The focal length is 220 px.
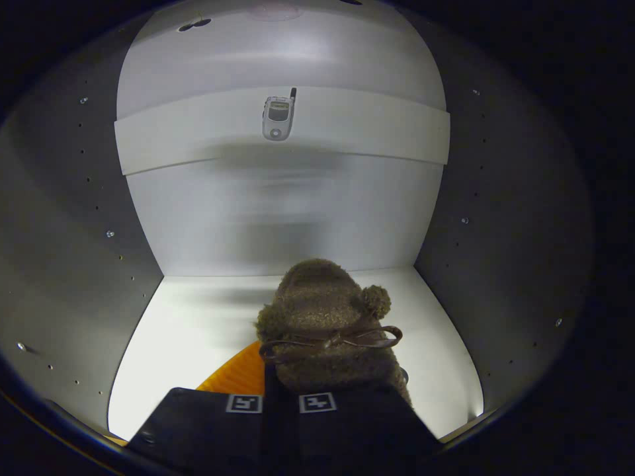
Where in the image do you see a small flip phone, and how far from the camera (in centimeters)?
(277, 118), 15.7 centimeters

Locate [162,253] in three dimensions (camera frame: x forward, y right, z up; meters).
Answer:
(0.219, -0.191, -0.021)

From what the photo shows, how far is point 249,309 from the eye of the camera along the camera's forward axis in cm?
21.1

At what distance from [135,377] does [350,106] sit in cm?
35.0

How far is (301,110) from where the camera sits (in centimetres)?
15.6

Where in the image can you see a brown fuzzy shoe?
(321, 311)

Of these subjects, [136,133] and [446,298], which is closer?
[136,133]

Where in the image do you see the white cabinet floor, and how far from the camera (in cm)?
(186, 330), 17.2 cm

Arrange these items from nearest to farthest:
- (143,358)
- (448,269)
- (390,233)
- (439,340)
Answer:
(143,358)
(439,340)
(448,269)
(390,233)

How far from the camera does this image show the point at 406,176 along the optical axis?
0.21 meters

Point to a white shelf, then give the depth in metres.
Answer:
(172,142), 0.148 metres

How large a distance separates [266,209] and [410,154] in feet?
0.53

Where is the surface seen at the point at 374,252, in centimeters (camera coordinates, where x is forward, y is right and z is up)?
(26.4, 7.2, -2.0)

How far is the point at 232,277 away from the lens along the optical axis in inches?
9.92

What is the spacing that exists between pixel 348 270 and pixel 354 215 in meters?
0.09

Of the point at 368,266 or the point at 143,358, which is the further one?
the point at 368,266

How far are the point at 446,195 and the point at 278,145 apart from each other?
0.18 metres

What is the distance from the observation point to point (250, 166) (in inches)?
7.08

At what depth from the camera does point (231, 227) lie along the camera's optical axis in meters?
0.21

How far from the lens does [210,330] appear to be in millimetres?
179

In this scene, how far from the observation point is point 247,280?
0.823 feet
